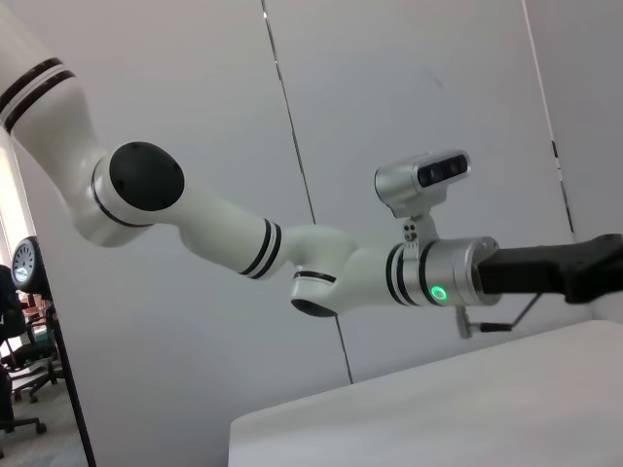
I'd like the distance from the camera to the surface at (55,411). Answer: 274.6 cm
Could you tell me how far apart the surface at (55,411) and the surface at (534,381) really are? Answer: 257.2 cm
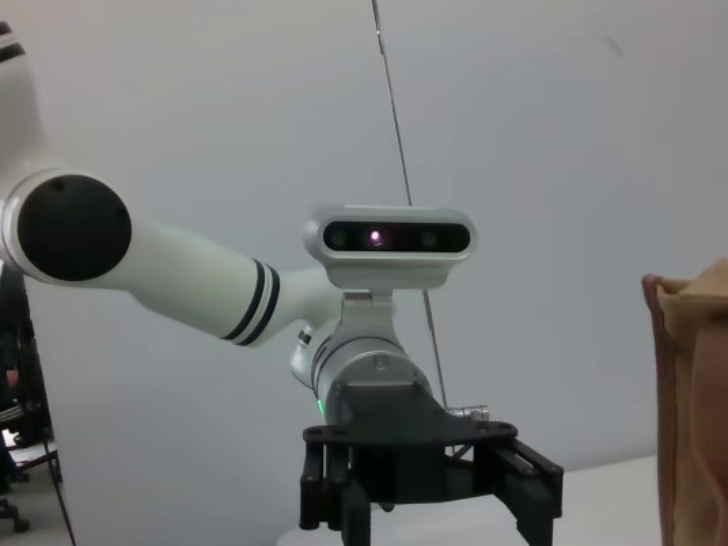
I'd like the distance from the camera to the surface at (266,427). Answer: 83.7 cm
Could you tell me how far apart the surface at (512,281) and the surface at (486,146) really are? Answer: 14.0 cm
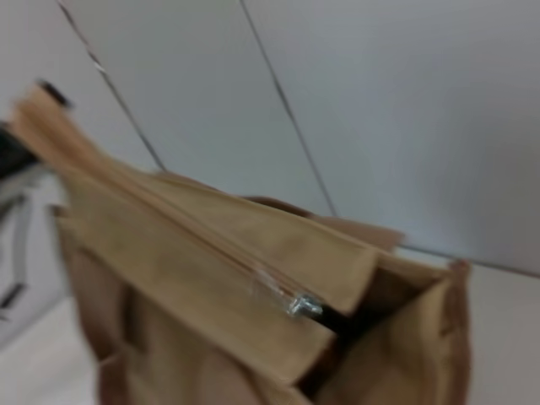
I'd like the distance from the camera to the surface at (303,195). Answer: 65.6 cm
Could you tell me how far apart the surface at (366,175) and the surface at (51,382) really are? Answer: 51.8 cm
